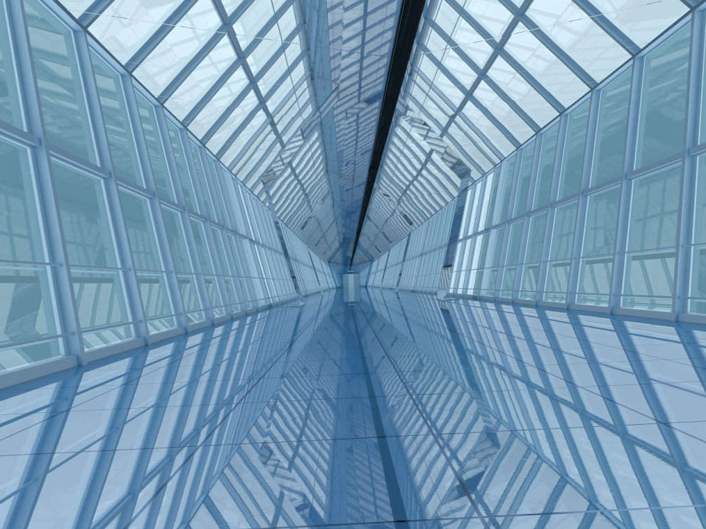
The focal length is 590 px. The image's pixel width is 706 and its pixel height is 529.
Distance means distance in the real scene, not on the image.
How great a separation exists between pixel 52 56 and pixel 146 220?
1617cm

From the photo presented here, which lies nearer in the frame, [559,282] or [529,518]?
[529,518]

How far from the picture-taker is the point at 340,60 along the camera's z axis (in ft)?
26.5

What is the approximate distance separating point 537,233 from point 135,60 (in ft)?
84.7

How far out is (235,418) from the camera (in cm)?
342

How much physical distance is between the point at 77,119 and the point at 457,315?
28.0 metres

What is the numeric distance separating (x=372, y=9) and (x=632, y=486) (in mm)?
5441

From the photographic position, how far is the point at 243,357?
625 centimetres

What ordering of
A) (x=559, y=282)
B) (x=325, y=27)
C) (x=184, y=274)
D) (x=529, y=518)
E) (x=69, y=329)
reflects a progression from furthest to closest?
(x=559, y=282)
(x=184, y=274)
(x=325, y=27)
(x=69, y=329)
(x=529, y=518)

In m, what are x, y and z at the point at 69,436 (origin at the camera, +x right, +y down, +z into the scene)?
(-1.35, 0.78, 3.18)

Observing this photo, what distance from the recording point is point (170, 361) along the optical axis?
6168mm

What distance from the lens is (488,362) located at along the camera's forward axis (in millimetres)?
5119

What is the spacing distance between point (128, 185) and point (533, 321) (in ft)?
20.9

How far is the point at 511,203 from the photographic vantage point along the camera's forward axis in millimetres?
18372

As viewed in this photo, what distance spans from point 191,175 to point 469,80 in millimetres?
7622

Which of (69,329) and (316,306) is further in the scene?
(316,306)

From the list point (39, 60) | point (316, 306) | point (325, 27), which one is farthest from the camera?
point (39, 60)

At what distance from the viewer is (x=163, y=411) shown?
3717mm

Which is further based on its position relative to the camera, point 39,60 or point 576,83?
point 39,60

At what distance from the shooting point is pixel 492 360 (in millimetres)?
5236

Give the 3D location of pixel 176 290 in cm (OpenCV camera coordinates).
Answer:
(-289, 38, 1023)

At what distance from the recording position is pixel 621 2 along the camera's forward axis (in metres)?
7.41

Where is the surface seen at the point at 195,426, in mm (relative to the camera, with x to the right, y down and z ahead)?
(-775, 756, 3283)
